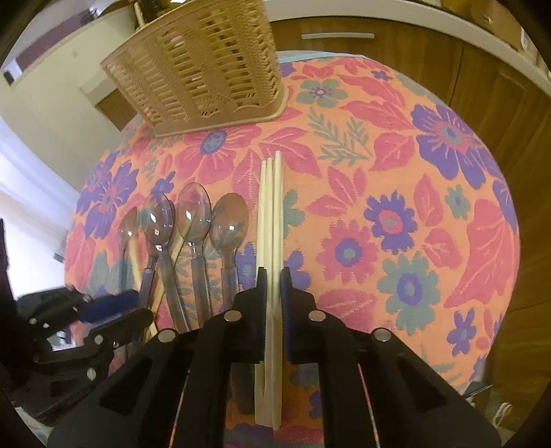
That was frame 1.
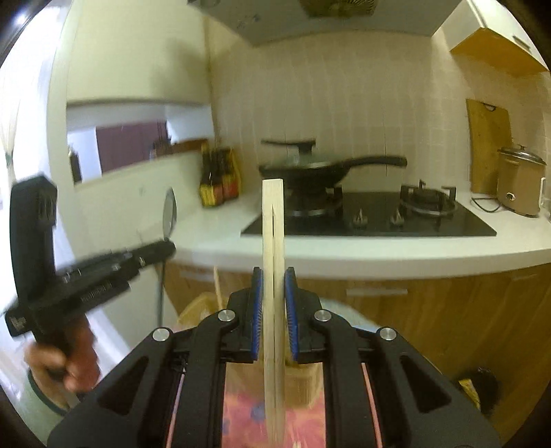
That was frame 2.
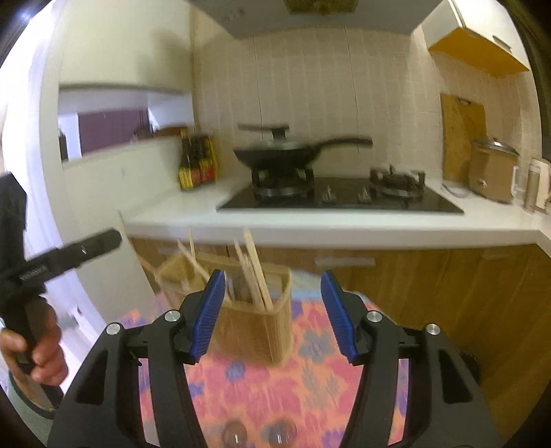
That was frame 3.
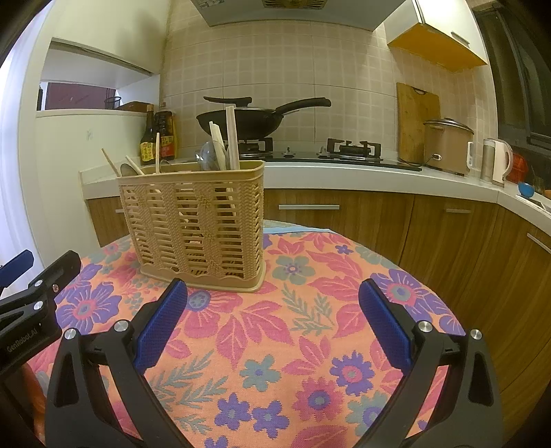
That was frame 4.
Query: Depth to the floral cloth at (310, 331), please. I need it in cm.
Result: about 19.2cm
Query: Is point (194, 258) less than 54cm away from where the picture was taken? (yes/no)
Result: yes
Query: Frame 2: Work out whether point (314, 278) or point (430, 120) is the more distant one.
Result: point (430, 120)
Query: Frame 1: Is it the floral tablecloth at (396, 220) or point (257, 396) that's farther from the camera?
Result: the floral tablecloth at (396, 220)
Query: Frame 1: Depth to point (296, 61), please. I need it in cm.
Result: about 25.5cm
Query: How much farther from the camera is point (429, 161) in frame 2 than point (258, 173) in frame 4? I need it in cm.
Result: 53.8cm
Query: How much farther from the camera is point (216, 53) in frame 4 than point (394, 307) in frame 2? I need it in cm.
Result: 37.8cm
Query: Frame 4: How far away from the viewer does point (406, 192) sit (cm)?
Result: about 46.2cm
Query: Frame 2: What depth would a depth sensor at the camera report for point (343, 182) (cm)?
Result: about 91.8cm
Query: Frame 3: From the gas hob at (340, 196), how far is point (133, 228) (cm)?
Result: about 67.3cm
